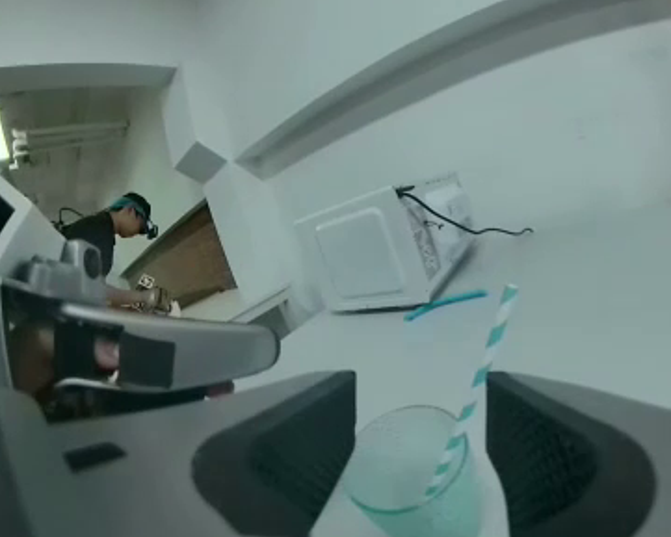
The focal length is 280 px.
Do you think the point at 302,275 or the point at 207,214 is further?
the point at 207,214

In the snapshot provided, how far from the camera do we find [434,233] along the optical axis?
562 mm

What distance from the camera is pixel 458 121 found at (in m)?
0.840

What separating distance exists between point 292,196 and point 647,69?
161.1 cm

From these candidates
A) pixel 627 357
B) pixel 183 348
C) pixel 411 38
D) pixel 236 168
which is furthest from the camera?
pixel 236 168

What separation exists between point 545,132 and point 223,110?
1574 millimetres

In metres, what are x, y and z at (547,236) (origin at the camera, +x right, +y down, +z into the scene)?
(0.562, -0.075, 0.607)

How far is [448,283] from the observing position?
2.001 ft

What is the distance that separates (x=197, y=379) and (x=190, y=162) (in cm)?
173.5

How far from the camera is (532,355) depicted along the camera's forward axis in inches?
11.02

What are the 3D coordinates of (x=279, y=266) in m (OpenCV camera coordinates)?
(-0.317, -0.008, 1.634)

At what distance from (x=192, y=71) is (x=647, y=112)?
2.081 meters

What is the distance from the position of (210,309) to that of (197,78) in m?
1.243

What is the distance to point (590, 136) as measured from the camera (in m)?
0.576

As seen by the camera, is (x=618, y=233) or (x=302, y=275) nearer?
(x=618, y=233)

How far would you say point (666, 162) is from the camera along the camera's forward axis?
43.5 cm

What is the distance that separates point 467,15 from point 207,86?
1.400 meters

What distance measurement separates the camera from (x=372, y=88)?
3.268 feet

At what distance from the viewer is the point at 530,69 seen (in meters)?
0.619

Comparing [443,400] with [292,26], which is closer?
[443,400]

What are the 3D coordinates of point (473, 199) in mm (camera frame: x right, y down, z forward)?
(492, -248, 907)

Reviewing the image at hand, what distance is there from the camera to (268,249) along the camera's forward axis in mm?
1599

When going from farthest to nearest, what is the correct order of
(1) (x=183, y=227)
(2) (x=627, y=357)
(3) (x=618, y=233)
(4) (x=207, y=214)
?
(1) (x=183, y=227), (4) (x=207, y=214), (3) (x=618, y=233), (2) (x=627, y=357)
